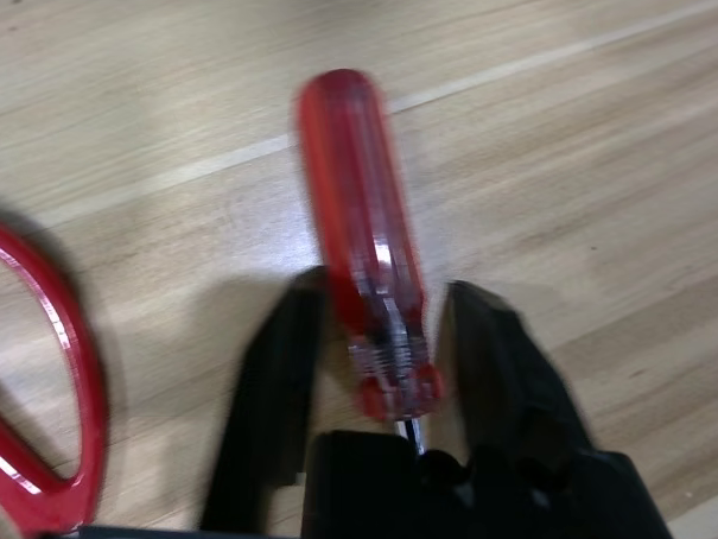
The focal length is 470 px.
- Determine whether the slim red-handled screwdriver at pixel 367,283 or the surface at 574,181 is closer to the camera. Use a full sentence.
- In the depth comparison of the slim red-handled screwdriver at pixel 367,283 and the surface at 574,181, the closer one is the slim red-handled screwdriver at pixel 367,283.
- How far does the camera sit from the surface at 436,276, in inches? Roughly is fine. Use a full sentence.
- The surface at 436,276 is at a depth of 5 inches.
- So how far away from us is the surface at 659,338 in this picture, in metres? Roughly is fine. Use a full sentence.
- The surface at 659,338 lies at roughly 0.12 metres from the camera.
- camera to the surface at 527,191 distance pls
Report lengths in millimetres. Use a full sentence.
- The surface at 527,191 is at a depth of 127 millimetres.
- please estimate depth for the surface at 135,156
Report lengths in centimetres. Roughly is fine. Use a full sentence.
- The distance between the lens and the surface at 135,156 is 13 centimetres.
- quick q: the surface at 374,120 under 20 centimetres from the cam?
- yes
